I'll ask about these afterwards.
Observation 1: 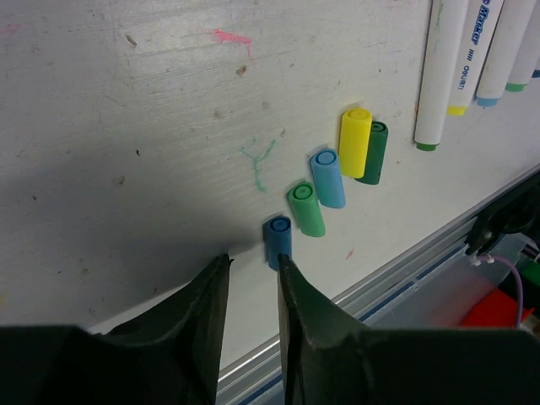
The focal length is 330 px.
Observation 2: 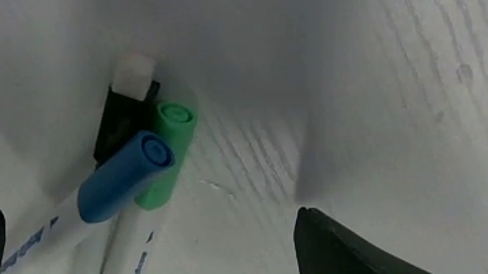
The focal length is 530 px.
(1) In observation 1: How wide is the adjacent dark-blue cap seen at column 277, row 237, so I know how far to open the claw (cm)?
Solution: 1.3 cm, roughly.
